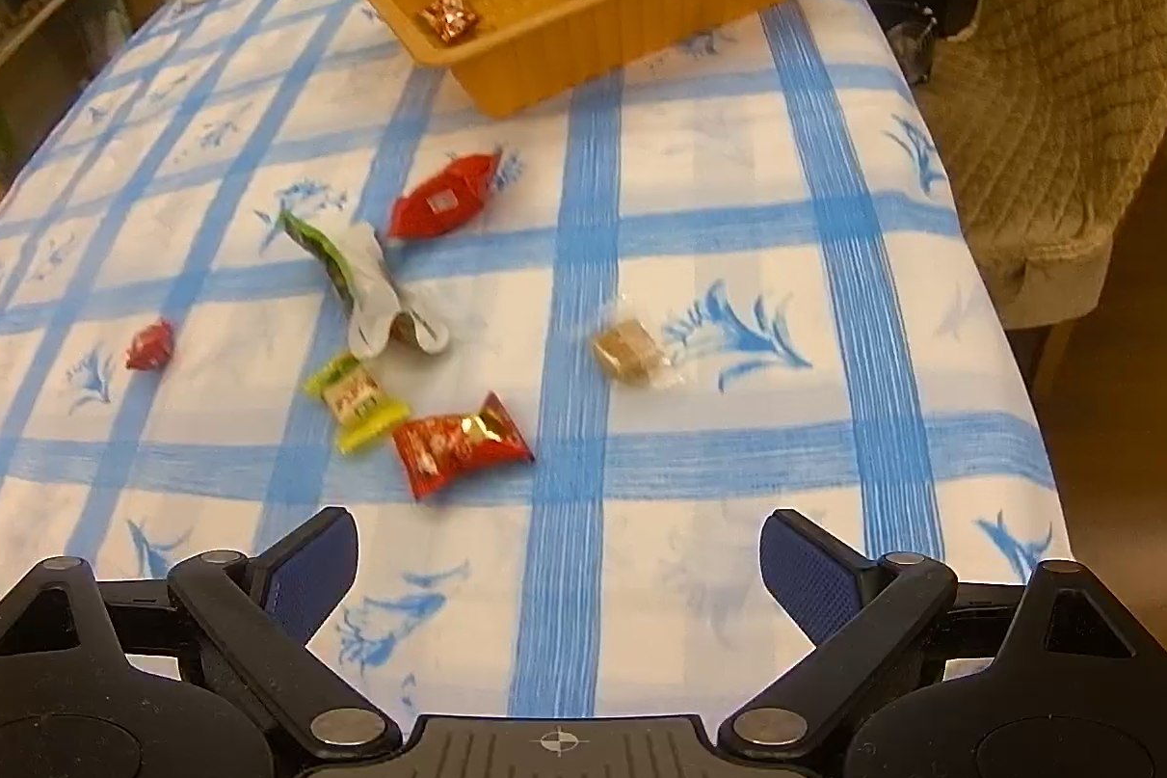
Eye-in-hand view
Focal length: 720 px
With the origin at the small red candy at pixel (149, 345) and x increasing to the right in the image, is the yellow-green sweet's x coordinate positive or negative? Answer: positive
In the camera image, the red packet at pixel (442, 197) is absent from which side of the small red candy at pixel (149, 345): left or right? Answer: left
